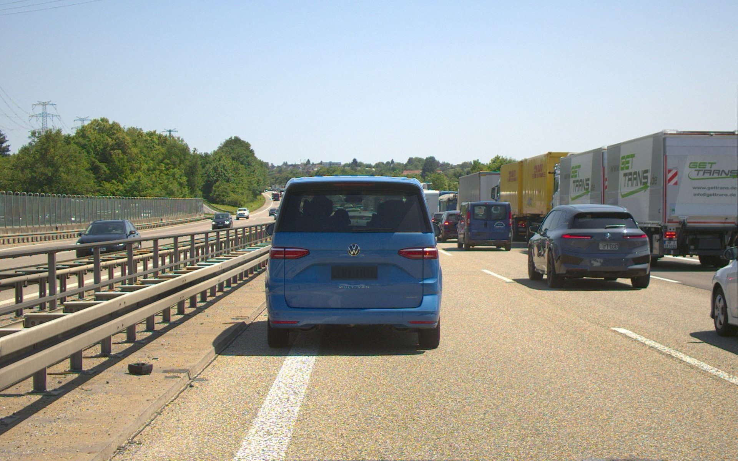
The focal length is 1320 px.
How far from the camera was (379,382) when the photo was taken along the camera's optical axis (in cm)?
1162

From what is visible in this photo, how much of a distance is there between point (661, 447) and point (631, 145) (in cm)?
3216

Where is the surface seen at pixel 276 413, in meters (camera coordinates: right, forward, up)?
(-0.67, 9.81, -1.39)

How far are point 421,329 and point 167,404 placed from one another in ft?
13.3

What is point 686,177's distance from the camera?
34268 millimetres

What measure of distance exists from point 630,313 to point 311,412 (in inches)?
443

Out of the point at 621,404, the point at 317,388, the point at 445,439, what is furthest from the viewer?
the point at 317,388

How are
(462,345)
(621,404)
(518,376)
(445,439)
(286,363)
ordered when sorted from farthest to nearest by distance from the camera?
(462,345), (286,363), (518,376), (621,404), (445,439)

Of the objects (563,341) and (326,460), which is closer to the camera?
(326,460)

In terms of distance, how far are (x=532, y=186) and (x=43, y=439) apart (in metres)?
57.6

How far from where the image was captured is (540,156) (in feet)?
207

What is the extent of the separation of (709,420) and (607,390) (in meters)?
1.80

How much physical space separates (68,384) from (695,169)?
1036 inches

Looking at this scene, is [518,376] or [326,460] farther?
[518,376]

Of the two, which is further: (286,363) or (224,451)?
(286,363)

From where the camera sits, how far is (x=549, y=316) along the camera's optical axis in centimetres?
1939

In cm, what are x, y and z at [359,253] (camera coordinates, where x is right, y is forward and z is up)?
(-7, 1335, -28)

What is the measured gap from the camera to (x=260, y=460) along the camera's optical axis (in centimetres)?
791

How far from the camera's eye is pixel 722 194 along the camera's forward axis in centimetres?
3445

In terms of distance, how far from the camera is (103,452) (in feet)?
25.4

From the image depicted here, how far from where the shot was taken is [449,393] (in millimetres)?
10976

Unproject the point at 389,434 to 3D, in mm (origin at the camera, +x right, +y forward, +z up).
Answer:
(159, 8982, -1412)

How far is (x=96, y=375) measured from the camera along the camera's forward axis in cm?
1113
